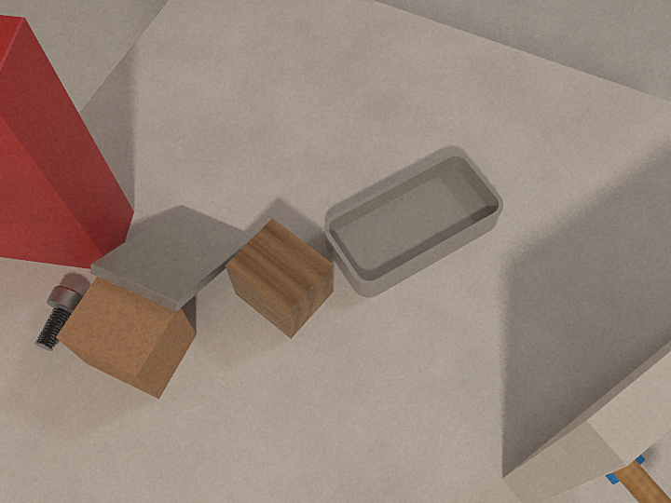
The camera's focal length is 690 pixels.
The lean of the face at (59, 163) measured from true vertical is 0 deg.
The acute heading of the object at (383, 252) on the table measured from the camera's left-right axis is 31 deg.
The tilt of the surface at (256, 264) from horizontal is 0 deg.
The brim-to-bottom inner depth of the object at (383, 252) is 1.7cm.
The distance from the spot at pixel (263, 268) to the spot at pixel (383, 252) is 8.9cm.
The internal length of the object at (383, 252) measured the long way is 10.7cm.
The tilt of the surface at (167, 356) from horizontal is 90 deg.
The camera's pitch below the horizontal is 64 deg.
